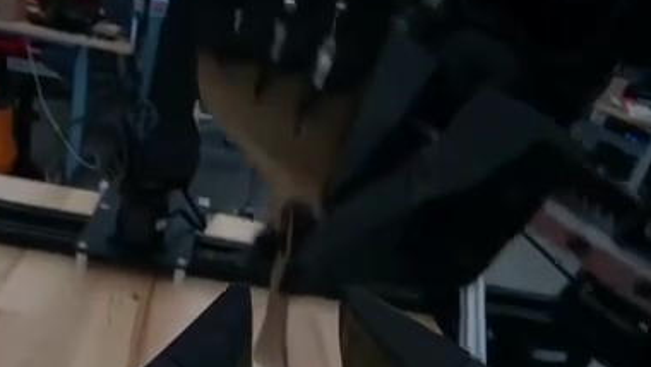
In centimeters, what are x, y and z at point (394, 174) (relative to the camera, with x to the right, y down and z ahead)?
(1.7, -0.2, 14.6)

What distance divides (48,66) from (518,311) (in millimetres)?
3135

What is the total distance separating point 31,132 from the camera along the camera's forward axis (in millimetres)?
2799

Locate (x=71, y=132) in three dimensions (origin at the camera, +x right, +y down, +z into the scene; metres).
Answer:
(-1.336, -0.268, 2.795)

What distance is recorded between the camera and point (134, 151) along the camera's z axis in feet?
1.78

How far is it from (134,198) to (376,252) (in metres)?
0.50

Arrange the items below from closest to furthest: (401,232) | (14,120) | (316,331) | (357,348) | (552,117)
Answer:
(357,348) → (401,232) → (552,117) → (316,331) → (14,120)

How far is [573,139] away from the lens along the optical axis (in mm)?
153

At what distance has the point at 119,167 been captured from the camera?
1.874 ft

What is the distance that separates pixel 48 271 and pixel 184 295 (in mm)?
143

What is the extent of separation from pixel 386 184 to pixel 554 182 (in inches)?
1.83

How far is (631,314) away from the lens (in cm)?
16.7

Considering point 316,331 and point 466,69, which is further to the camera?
point 316,331

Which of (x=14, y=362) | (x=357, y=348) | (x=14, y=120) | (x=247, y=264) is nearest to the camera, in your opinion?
(x=357, y=348)

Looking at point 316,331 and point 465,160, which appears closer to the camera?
point 465,160

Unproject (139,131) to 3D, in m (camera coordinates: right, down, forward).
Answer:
(-0.185, -0.052, 0.537)

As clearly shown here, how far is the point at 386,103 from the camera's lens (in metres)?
0.16

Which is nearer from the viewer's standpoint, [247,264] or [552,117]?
[552,117]

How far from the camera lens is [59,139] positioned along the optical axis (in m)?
2.94

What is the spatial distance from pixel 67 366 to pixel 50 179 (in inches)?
95.60

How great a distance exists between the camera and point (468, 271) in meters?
0.17

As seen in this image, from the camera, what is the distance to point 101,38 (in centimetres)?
243.2

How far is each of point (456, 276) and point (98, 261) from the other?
51.0 cm
